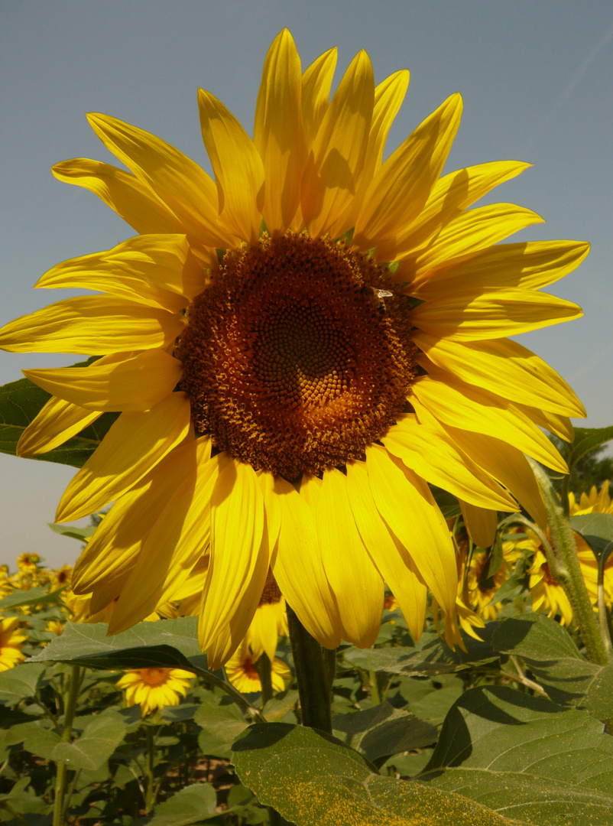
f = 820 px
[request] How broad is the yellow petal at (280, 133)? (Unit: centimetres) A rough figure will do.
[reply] Around 2 cm across.
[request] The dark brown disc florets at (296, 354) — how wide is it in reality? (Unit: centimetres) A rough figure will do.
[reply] Around 11 cm, I'd say.
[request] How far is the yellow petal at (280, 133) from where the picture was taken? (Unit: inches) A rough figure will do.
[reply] Its depth is about 14 in.
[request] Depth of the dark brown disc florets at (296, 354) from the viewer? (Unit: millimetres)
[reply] Its depth is about 422 mm.
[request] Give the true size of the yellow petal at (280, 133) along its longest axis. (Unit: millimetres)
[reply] Roughly 90 mm.
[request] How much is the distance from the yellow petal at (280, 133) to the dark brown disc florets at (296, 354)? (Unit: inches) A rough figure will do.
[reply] Around 4 in.
